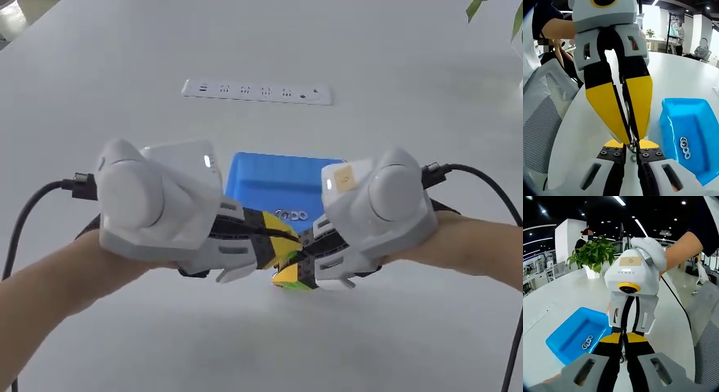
Estimate how far from the lens pixel (694, 48) is.
=> approximately 2281 mm
From the camera's viewpoint, is pixel (701, 96) closer in than pixel (688, 122)? Return a boolean.
=> false
what is distance of pixel (677, 145) to the camera
=> approximately 119 mm
Please report the distance between the lens and pixel (639, 95).
=> approximately 61 mm
Depth to pixel (669, 63), please.
=> approximately 406 mm
What's the z-distance of pixel (658, 45) from the camera?
=> approximately 2174 mm
distance from pixel (677, 145) to pixel (669, 63)?
=> approximately 445 mm
How far would I have to move to get from pixel (658, 45) to pixel (694, 48) in a straight line?
=> approximately 2108 mm
